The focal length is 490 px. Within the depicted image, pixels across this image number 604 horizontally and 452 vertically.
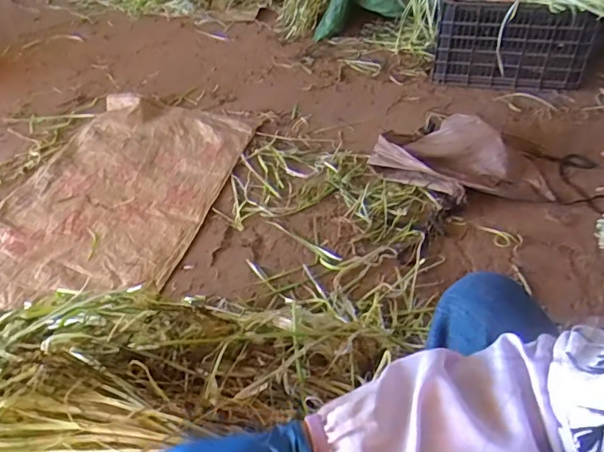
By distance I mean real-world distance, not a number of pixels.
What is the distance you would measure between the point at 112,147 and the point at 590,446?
145.1 cm

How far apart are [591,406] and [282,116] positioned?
143.4cm

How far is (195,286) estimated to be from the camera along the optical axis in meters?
1.106

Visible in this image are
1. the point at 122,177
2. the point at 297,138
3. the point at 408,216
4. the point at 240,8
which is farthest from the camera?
the point at 240,8

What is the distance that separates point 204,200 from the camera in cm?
131.4

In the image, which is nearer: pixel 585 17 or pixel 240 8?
pixel 585 17

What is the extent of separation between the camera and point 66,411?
446mm

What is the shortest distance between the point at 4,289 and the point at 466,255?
103.9cm

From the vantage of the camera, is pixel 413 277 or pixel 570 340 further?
pixel 413 277

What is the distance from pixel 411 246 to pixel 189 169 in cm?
65.2

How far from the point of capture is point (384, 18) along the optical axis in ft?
6.553

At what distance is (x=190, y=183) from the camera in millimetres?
1352

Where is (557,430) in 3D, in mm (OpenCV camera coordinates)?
(166, 133, 320)

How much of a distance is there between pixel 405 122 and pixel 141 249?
0.921 metres

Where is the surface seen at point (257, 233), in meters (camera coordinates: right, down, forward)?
(-0.109, 0.017, 1.208)

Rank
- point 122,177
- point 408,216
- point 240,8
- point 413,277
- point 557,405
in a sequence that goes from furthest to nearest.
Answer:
point 240,8, point 122,177, point 408,216, point 413,277, point 557,405

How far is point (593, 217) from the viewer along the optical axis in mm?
1174

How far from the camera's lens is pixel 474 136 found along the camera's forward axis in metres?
1.325

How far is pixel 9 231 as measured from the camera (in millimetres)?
1238

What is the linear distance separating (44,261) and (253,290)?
0.502 m

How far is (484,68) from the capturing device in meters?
1.676

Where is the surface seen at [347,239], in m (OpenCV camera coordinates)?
(0.110, 0.033, 1.185)

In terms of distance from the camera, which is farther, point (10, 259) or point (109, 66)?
point (109, 66)
